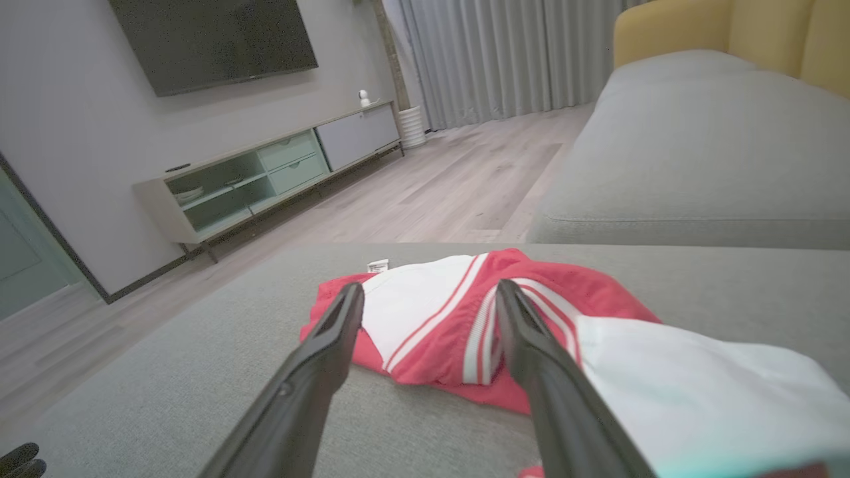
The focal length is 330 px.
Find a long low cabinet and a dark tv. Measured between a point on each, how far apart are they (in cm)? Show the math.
Long low cabinet: at (265, 172), depth ≈ 197.7 cm
Dark tv: at (213, 39), depth ≈ 190.5 cm
Gap across the image ≈ 84.9 cm
Depth gap = 197.7 - 190.5 = 7.2 cm
Total distance = √(gap across the image² + depth gap²) = √(84.9² + 7.2²) = 85.2 cm
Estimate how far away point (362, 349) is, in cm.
26.2
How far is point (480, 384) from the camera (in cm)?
19.7
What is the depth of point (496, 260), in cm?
29.3
